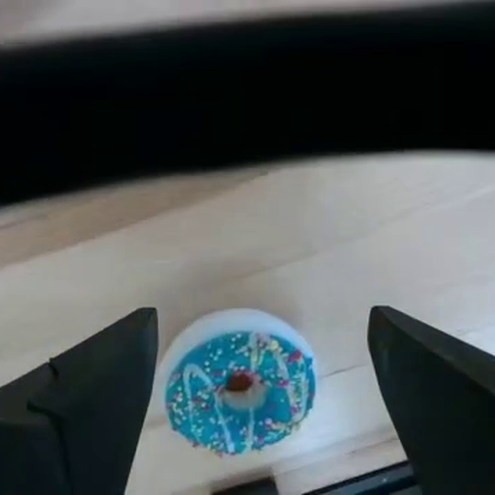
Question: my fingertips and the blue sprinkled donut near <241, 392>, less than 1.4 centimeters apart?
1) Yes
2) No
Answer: 2

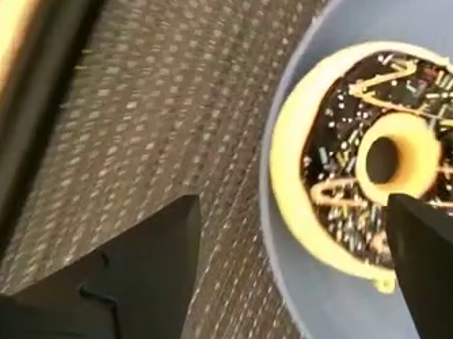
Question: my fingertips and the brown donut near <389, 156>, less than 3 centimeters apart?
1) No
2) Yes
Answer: 1

